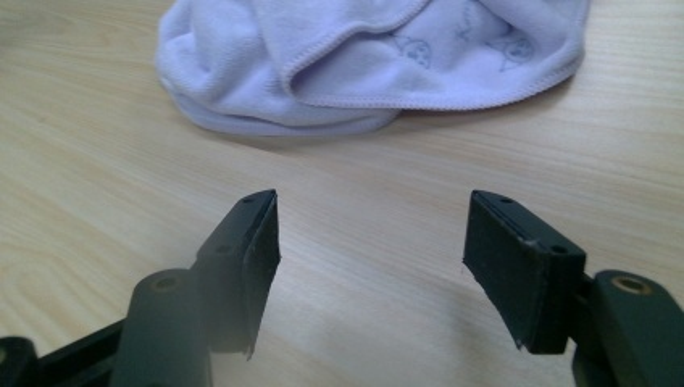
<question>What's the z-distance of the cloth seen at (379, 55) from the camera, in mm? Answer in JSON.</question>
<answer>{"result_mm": 179}</answer>
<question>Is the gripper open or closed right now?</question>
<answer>The gripper is open.</answer>
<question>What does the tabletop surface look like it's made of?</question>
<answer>wood or wood-look laminate</answer>
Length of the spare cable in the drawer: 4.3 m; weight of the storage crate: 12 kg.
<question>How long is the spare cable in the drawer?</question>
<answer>4.3 m</answer>
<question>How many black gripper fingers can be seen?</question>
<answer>two</answer>
